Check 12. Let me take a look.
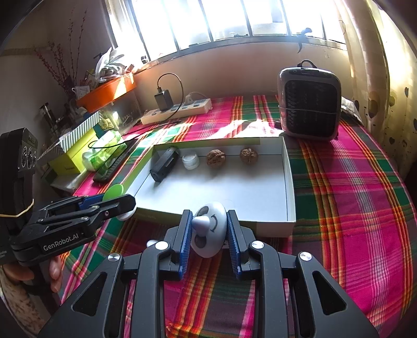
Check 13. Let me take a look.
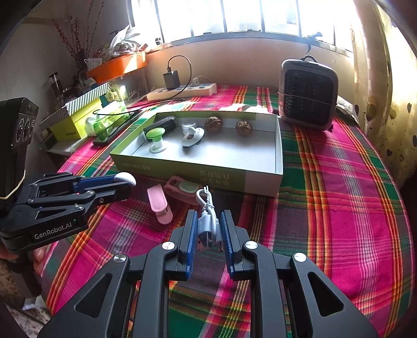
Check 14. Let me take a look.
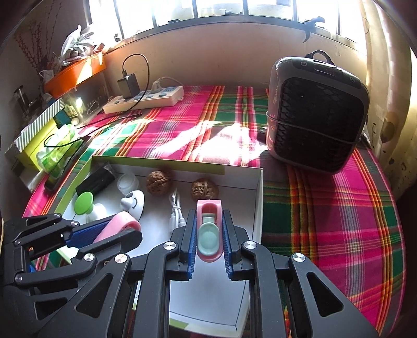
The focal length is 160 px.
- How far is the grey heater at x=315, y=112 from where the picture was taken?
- I'd estimate 121 millimetres.
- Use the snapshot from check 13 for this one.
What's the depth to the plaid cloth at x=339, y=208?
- Depth: 139 millimetres.
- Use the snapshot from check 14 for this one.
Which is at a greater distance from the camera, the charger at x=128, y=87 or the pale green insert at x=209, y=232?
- My answer is the charger.
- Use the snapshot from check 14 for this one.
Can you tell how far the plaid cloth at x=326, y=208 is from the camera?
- The depth is 144 millimetres.
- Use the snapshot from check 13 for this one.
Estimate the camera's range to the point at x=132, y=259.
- It's about 69 millimetres away.
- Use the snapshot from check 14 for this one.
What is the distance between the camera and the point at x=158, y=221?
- Around 158 millimetres.
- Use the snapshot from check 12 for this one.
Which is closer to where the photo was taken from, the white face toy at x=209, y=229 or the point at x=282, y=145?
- The white face toy at x=209, y=229 is in front.
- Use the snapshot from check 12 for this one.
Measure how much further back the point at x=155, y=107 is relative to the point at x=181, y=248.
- My estimate is 567 millimetres.
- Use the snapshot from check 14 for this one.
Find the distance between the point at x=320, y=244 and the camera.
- 120 millimetres or so.
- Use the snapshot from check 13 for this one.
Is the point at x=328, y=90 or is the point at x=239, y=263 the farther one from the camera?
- I think the point at x=328, y=90.
